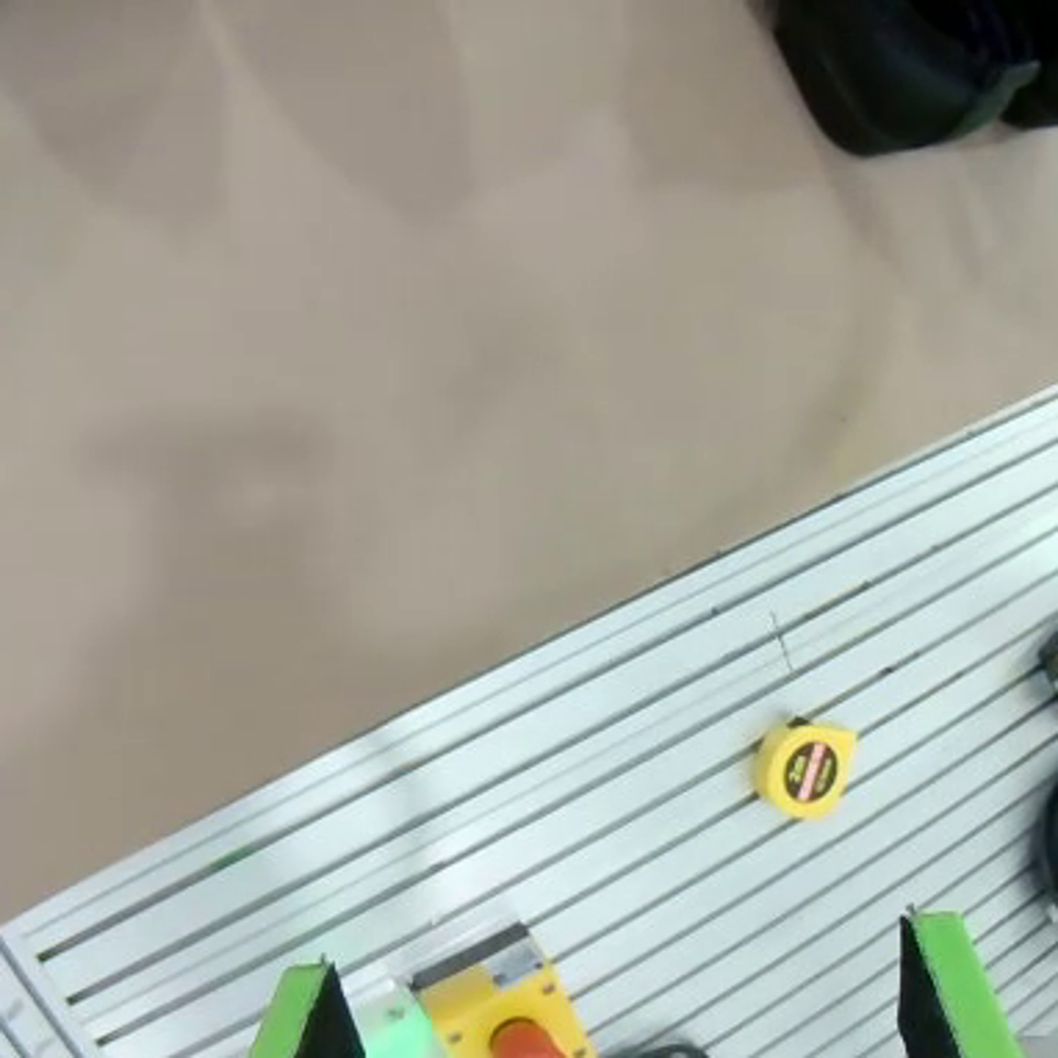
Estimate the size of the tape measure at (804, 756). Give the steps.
Real size ≈ 5.8 cm
Edge pixels: (792, 816), (812, 724)
Size in pixels = sqrt((812 - 792)^2 + (816 - 724)^2) = 94 px
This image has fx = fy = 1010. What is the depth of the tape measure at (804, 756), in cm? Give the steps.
Distance from the camera = focal length * real size / size in pixels = 1010 * 5.8 / 94 = 62.3 cm
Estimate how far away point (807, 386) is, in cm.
42.6
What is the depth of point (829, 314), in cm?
42.2
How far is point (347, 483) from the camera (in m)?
0.362
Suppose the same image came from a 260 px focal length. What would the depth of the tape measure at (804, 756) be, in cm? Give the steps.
Distance from the camera = focal length * real size / size in pixels = 260 * 5.8 / 94 = 16.0 cm
